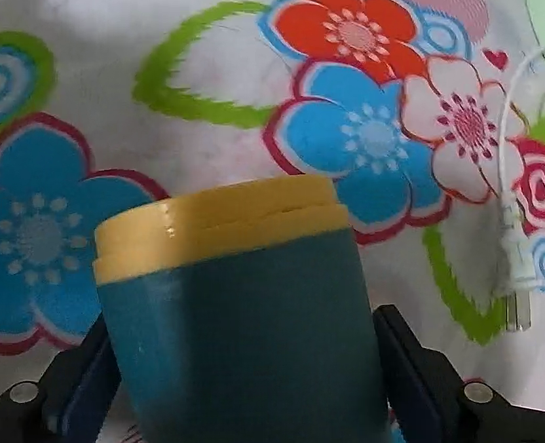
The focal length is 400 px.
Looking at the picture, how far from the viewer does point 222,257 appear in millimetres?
76

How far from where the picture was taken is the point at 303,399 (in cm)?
7.5

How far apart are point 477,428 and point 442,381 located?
16 mm

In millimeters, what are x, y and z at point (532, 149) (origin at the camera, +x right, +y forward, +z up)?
(132, 171, 35)

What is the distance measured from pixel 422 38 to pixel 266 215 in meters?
0.140

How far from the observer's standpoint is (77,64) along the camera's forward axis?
0.433ft

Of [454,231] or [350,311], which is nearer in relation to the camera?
[350,311]

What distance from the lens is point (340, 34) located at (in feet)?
0.514

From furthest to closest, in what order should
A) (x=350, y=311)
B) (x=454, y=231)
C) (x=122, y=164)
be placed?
(x=454, y=231) → (x=122, y=164) → (x=350, y=311)

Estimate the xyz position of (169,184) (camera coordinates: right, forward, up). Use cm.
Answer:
(-3.5, 13.3, 1.2)

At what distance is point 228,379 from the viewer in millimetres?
74

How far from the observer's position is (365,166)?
0.148 m

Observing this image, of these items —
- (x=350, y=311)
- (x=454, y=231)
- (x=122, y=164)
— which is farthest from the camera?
(x=454, y=231)

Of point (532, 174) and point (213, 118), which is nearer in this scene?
point (213, 118)

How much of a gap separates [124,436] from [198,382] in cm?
6.8

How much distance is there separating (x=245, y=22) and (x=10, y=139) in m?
0.102

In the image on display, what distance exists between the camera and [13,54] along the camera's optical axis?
0.127 m

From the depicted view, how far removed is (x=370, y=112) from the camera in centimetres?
15.3

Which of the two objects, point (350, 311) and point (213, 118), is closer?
point (350, 311)

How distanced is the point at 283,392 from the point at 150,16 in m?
0.142

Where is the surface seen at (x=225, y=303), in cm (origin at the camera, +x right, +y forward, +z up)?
(-0.9, 7.5, -1.5)

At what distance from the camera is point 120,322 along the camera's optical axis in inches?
3.20

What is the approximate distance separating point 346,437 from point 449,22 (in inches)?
7.44
